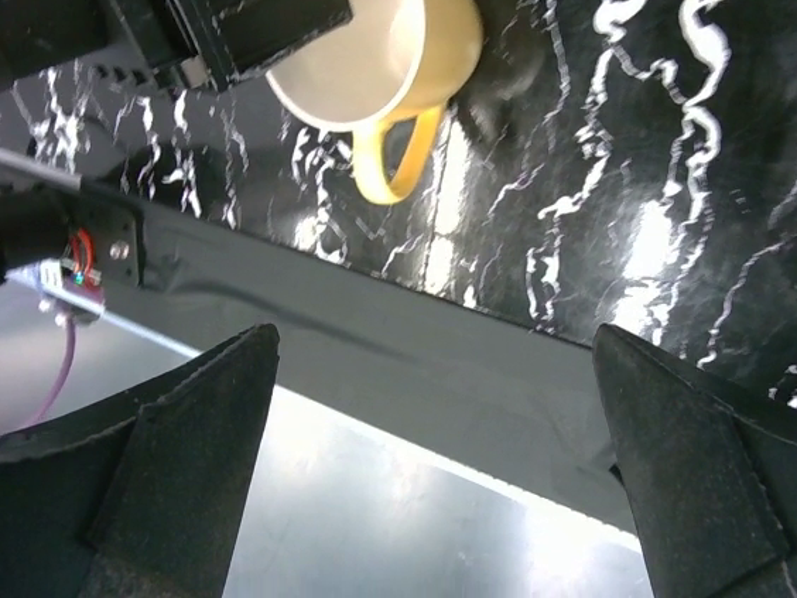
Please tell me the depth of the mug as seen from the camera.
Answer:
That's 21.9 cm.
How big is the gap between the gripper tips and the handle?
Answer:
approx 11.8 cm
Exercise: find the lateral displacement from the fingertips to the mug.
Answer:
Just about 0.5 cm left.
